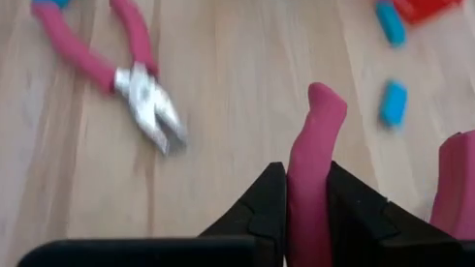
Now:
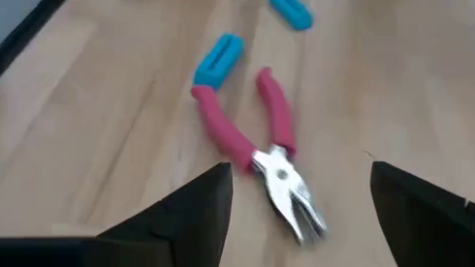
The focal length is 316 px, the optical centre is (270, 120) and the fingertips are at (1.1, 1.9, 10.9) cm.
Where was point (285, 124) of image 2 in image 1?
[145, 44]
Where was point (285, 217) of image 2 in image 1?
[147, 132]
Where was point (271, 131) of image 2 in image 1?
[131, 51]
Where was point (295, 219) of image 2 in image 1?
[159, 133]
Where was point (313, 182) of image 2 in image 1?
[176, 97]
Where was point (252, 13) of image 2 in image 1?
out of view
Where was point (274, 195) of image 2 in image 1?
[137, 113]
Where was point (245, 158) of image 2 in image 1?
[106, 78]
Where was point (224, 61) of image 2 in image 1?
out of view
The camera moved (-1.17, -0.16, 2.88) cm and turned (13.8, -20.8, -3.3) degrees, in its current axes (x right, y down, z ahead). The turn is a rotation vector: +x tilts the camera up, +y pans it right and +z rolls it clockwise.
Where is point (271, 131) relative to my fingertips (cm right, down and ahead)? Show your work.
In image 1: (131, 51)
Lens distortion: small, but the shift is too small to rely on once the turn is undone
Depth by eye ~ 22.0 cm
Right of the camera = (x - centre x) * depth / focal length = (271 - 270) * 22.0 / 316 = 0.1 cm
Down from the camera = (y - centre y) * depth / focal length = (131 - 120) * 22.0 / 316 = 0.8 cm
Offset = (right, down, depth) - fingertips = (0.1, 0.8, 22.0) - (1.1, 1.9, 10.9) = (-1.0, -1.1, 11.1) cm
Would the fingertips close on that exact spot? no
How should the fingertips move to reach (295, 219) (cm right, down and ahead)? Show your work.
In image 1: (159, 133)
Lens distortion: small
Without the rotation = (159, 133) rotated by (-13.8, 20.8, 3.3) degrees = (274, 206)
Parallax in x = 274 - 295 = -21 px
Pixels from centre = 274 - 270 = 4 px
Depth = (focal length * move right - pixels from centre * move ahead) / parallax = (316 * (-1.17) - 4 * 2.88) / (-21) = (-369.72 - 11.52) / (-21) = -381.24 / (-21) = 18.2 cm
Right of the camera = (x - centre x) * depth / focal length = (295 - 270) * 18.2 / 316 = 1.4 cm
Down from the camera = (y - centre y) * depth / focal length = (219 - 120) * 18.2 / 316 = 5.7 cm
Offset = (right, down, depth) - fingertips = (1.4, 5.7, 18.2) - (1.1, 1.9, 10.9) = (0.3, 3.8, 7.3) cm
Would the fingertips close on that exact spot? no
